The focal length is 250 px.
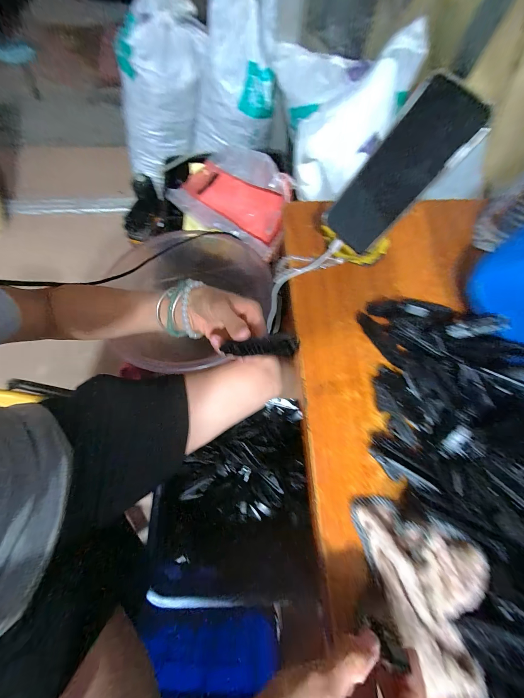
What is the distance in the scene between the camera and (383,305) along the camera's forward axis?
0.34 m

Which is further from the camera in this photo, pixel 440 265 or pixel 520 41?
pixel 520 41

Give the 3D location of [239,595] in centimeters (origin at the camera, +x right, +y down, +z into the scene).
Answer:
(-4.2, 44.9, 46.2)

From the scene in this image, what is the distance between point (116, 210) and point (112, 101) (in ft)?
2.67

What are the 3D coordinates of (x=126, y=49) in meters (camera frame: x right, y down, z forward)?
(-0.410, -0.909, 0.771)

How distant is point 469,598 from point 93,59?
282.4cm

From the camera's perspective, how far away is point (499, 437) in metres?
0.25

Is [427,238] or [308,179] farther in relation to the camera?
[308,179]

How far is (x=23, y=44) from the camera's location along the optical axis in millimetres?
1609

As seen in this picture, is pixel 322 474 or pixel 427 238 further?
pixel 427 238

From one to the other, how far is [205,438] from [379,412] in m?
0.29

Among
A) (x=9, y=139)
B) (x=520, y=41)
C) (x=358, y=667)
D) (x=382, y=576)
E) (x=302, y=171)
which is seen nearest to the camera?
(x=358, y=667)

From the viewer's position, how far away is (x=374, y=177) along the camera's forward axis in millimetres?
301

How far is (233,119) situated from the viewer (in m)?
0.83

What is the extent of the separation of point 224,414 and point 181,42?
105.7 centimetres

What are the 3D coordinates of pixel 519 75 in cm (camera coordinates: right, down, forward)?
(64.9, -68.8, 64.1)

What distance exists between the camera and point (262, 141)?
2.907ft

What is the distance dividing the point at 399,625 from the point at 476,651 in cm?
5.8

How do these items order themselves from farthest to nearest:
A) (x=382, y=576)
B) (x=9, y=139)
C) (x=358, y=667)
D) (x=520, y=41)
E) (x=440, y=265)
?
(x=9, y=139)
(x=520, y=41)
(x=440, y=265)
(x=382, y=576)
(x=358, y=667)

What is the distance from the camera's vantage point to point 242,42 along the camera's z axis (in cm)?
71.6

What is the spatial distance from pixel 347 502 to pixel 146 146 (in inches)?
49.86

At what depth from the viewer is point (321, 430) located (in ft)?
0.96

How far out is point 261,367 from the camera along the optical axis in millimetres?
452
